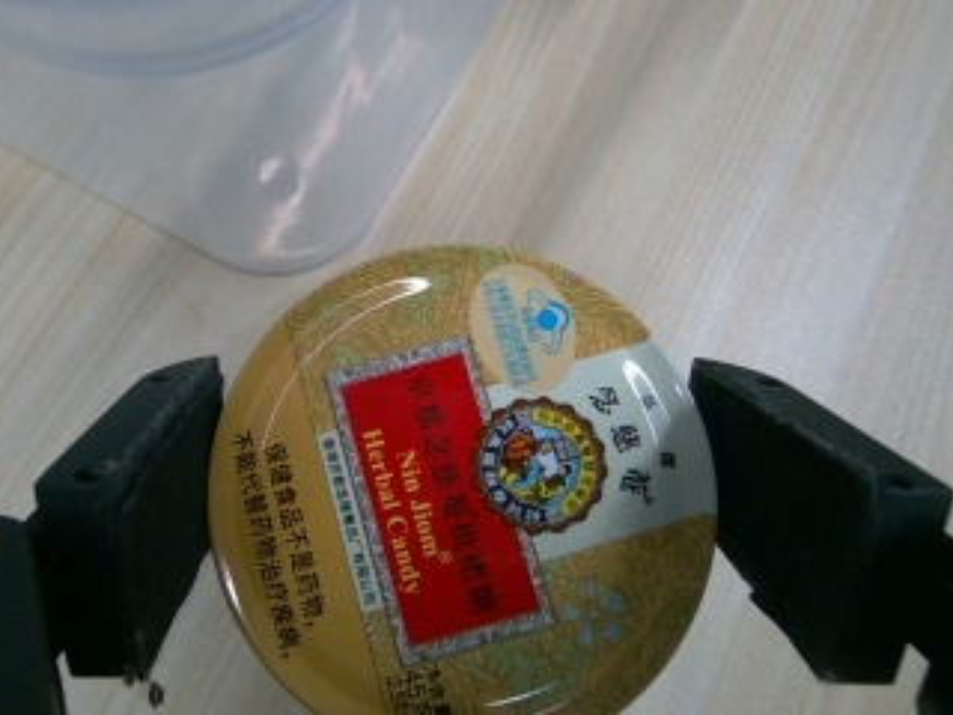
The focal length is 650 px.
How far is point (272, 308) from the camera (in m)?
0.167
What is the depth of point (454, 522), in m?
0.081
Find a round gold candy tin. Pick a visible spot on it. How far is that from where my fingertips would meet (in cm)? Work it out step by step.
Where the fingertips would meet: at (454, 394), depth ≈ 11.2 cm
Round gold candy tin: at (463, 484), depth ≈ 8.1 cm
Ahead = object depth − fingertip depth = 8.1 − 11.2 = -3.1 cm
Right of the fingertips ≈ -0.2 cm
Down from the fingertips ≈ 0.9 cm
Total distance = √(ahead² + right² + down²) = √((-3.1)² + (-0.2)² + 0.9²) = 3.2 cm
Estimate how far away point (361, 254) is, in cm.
17.0
